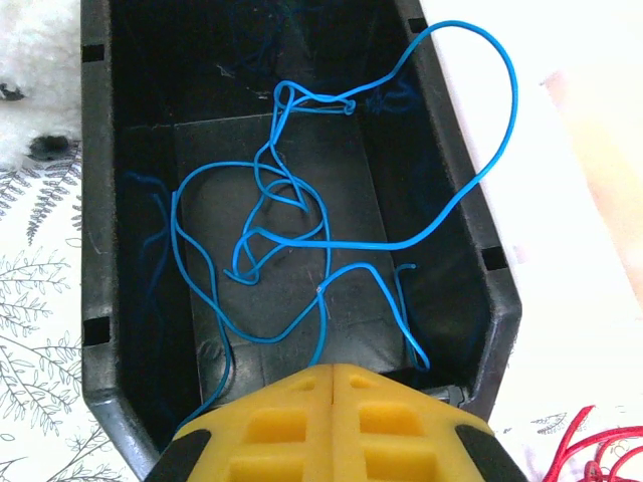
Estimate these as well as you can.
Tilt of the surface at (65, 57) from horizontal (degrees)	89 degrees
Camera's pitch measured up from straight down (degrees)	17 degrees
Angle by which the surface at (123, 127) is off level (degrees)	90 degrees
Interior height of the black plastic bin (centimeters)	7.5cm
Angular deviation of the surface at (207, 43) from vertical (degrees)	1 degree
